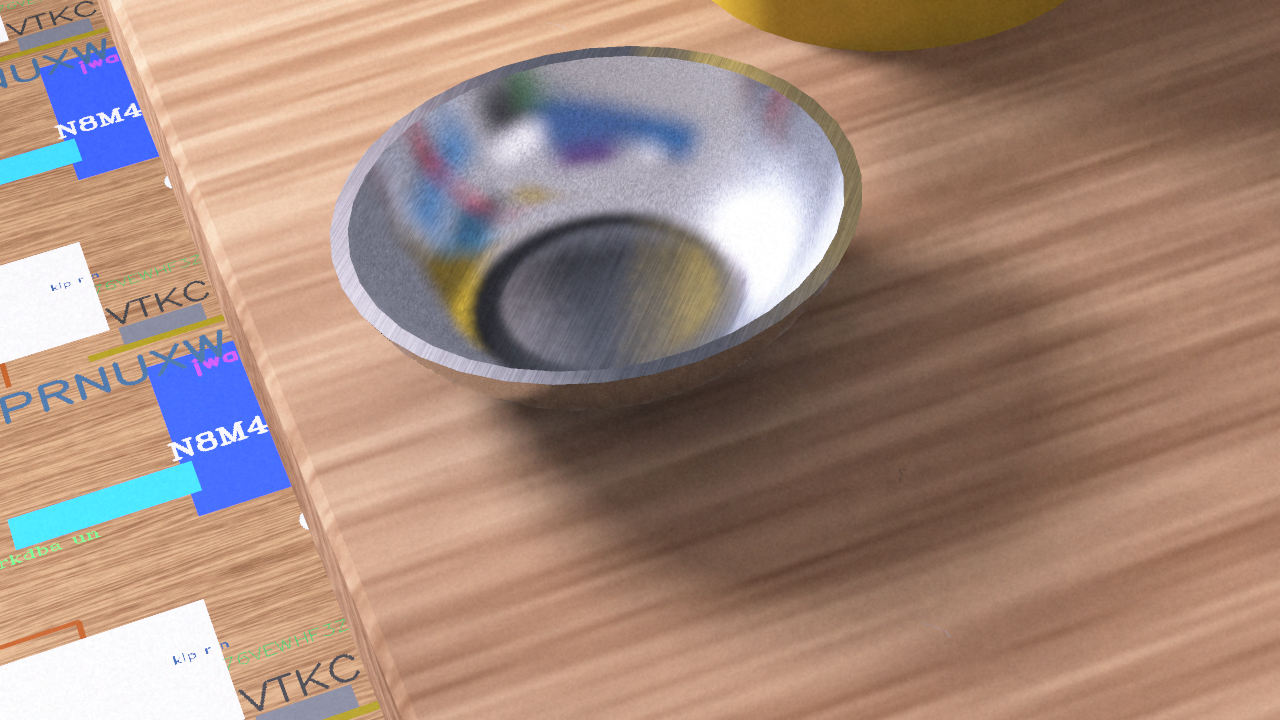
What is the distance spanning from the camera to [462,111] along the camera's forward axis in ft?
1.600

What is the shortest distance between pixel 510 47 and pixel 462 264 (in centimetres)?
7.2

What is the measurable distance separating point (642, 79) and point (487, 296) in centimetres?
4.9

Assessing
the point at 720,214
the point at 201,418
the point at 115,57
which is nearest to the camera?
the point at 720,214

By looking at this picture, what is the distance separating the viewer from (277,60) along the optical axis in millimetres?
544

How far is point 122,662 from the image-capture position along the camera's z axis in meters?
1.429

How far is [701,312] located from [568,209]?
38mm

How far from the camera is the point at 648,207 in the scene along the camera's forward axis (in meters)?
0.490

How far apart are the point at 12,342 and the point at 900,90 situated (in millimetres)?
1190

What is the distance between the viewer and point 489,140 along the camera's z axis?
0.491 meters

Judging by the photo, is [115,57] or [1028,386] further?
[115,57]

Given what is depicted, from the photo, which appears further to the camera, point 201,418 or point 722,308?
point 201,418

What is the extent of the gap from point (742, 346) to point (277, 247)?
107 mm

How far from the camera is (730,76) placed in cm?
48.5

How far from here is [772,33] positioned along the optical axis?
53.3 cm

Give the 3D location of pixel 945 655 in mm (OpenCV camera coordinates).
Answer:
(45, 44, 411)

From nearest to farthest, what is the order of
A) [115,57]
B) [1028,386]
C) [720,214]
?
[1028,386] < [720,214] < [115,57]

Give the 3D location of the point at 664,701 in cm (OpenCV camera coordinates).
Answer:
(0.4, 5.0, 41.0)

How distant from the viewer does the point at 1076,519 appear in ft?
1.408

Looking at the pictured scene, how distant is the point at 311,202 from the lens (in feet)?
1.669

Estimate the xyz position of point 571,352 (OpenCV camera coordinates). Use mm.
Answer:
(-11, -1, 464)

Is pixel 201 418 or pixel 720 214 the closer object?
pixel 720 214
